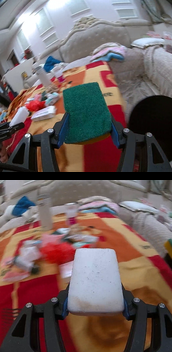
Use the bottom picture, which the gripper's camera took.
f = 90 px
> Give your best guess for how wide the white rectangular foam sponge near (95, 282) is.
5.6 centimetres.
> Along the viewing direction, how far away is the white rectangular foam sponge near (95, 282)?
9.2 centimetres.
